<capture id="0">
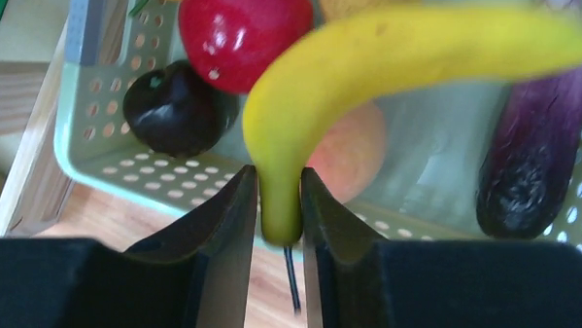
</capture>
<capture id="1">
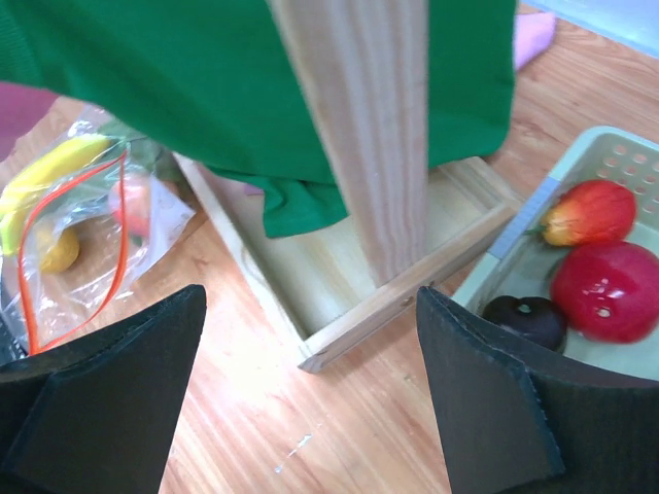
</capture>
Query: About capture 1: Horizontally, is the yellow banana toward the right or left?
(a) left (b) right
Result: a
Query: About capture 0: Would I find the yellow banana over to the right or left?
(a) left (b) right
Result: b
